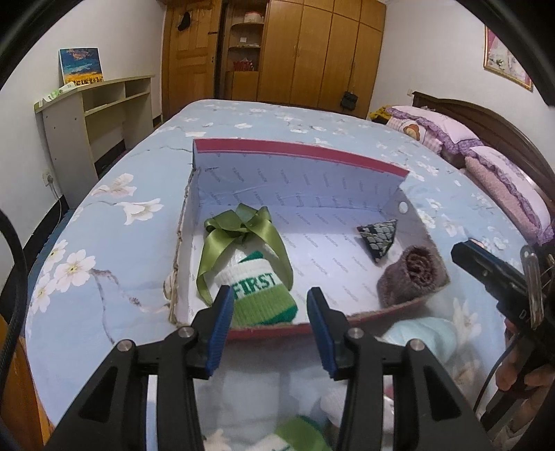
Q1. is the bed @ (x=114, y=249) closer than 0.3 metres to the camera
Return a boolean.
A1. true

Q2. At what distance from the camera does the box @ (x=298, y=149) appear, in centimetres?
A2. About 21.1 centimetres.

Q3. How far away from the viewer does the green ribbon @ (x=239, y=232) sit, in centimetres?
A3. Looks like 21.7 centimetres.

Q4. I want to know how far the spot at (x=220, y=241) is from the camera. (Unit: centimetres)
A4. I'd estimate 20.3 centimetres.

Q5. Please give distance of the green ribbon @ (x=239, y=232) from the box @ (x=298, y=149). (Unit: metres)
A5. Best guess: 0.109 metres.

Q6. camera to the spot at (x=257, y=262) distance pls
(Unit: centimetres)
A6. I'd say 17.2 centimetres.

